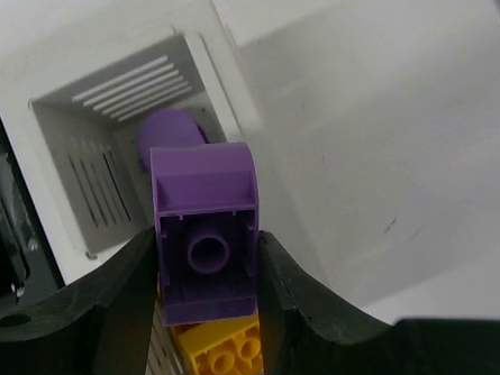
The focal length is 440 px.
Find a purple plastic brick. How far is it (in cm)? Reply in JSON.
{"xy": [206, 200], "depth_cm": 13.9}
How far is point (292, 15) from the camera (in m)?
0.309
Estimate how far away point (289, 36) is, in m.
0.309
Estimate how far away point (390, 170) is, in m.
0.300
